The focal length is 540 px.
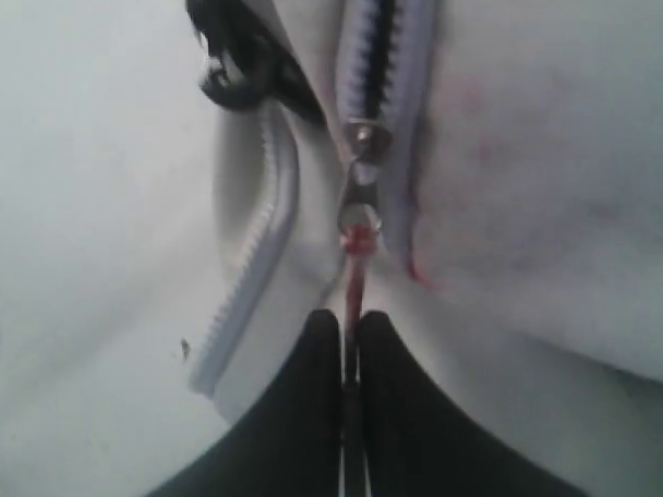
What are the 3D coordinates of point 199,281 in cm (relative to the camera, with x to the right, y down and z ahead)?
(-6.3, 1.6, 25.7)

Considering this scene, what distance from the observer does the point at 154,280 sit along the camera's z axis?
0.27 m

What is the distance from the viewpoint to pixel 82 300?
0.28 metres

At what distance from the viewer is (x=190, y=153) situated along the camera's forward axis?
26.3 centimetres

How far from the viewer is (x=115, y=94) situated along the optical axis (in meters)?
0.28

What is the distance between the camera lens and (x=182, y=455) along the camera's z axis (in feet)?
0.82

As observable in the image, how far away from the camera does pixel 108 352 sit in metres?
0.27

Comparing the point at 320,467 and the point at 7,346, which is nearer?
the point at 320,467

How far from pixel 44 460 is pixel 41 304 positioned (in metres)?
0.08

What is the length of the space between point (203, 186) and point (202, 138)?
24 mm

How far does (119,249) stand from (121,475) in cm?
10.7

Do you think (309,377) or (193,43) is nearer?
(309,377)

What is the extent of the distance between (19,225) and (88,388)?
0.10 meters

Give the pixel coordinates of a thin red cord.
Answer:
[354,264]

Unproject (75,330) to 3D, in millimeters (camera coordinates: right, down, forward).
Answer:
(-129, 41, 277)

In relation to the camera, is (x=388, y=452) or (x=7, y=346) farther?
(x=7, y=346)

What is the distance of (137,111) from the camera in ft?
0.90

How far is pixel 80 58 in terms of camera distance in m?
0.29
